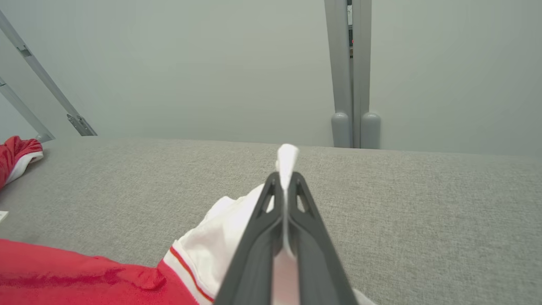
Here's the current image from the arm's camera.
est. distance the point at (314, 27) to the point at (150, 131) (mm):
644
which farther the point at (216, 29) vs the point at (176, 289):
point at (216, 29)
deeper of the point at (100, 172) and the point at (314, 27):
point at (314, 27)
depth to the point at (139, 84) (mm):
732
